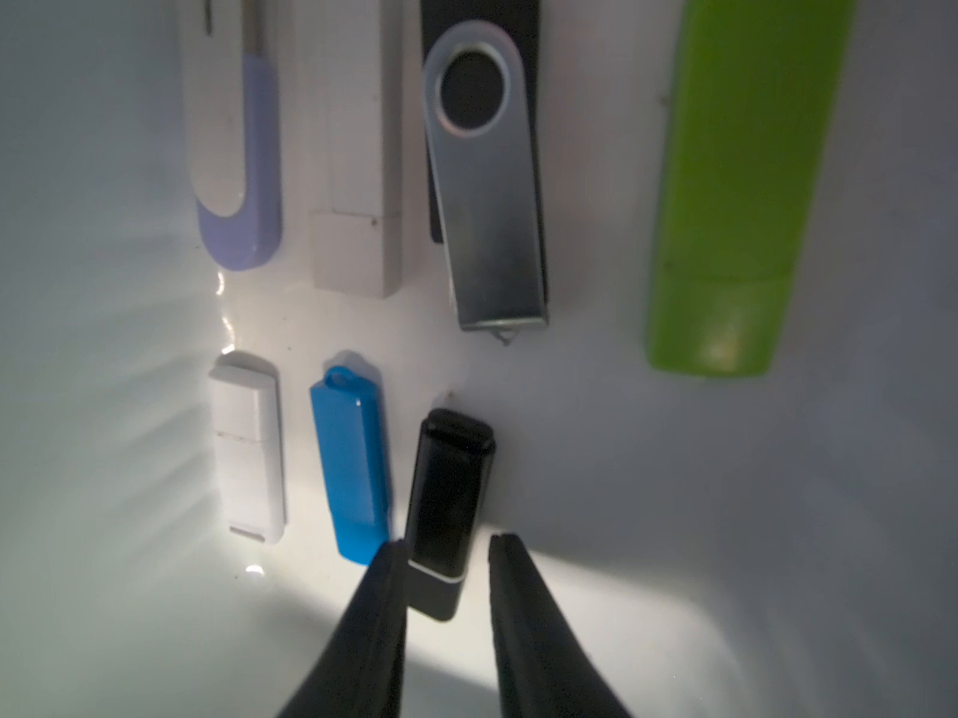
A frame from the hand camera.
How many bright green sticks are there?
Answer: Just one
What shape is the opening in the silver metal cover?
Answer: Round
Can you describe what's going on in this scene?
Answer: Several USB-style sticks in different colours are laid out on a pale, smooth surface that looks like the inside of a white container. The dark tips of a gripper reach in from the bottom, close to a black stick. The lighting is dim and uneven, with shadows across the surface.
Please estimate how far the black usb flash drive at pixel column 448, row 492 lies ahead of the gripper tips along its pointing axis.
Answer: 6 millimeters
